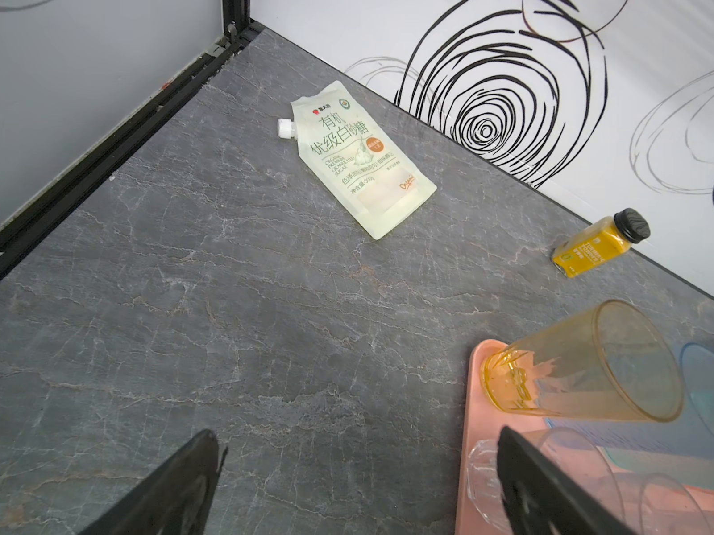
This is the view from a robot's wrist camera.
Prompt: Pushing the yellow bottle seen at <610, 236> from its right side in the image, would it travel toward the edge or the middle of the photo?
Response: the middle

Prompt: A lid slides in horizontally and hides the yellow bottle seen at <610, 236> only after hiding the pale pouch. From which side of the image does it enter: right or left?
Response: left

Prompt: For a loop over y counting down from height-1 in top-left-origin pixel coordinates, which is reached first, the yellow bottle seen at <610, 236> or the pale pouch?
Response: the yellow bottle

